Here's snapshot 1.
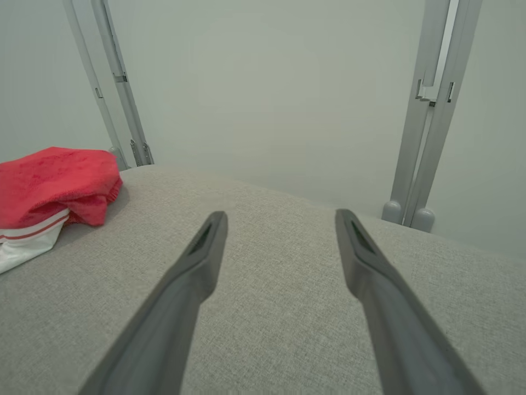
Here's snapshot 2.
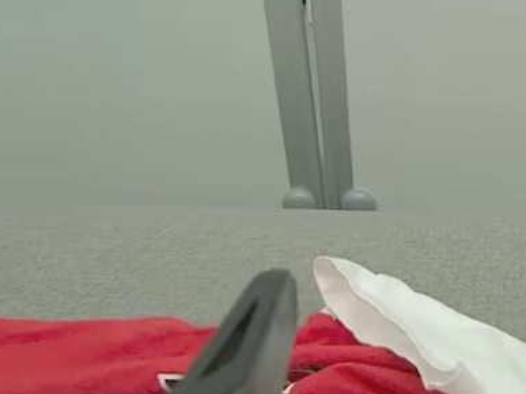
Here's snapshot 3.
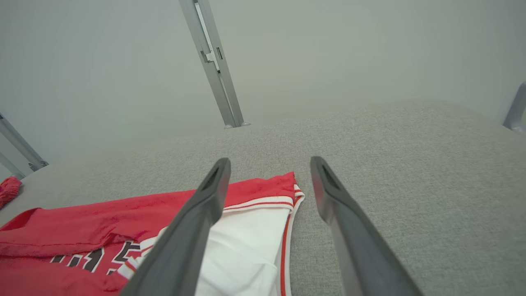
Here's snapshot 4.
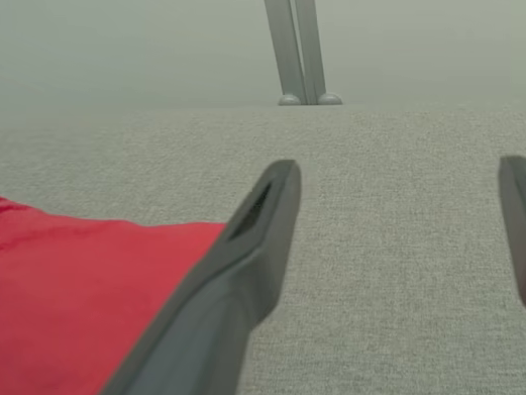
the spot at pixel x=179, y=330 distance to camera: 76 mm
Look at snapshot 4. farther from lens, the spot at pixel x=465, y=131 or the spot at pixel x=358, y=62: the spot at pixel x=358, y=62
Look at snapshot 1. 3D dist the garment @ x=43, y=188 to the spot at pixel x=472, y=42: 658 mm
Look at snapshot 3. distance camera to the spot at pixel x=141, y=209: 247 mm
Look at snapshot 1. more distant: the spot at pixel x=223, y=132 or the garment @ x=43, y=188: the spot at pixel x=223, y=132
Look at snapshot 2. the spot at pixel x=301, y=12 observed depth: 695 mm
